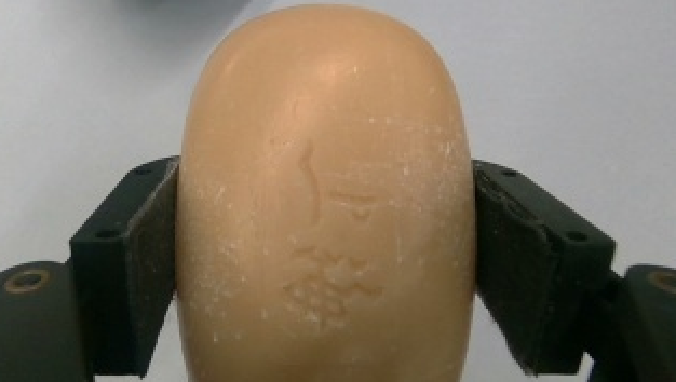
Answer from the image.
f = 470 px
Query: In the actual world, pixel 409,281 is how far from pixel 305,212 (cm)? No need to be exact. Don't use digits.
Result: Two centimetres.
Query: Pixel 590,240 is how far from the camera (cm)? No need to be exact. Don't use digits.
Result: Seven centimetres.
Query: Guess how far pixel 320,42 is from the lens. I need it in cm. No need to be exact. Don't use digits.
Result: Eight centimetres.
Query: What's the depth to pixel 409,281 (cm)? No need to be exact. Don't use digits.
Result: Eight centimetres.
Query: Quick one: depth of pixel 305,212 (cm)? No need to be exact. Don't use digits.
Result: Eight centimetres.
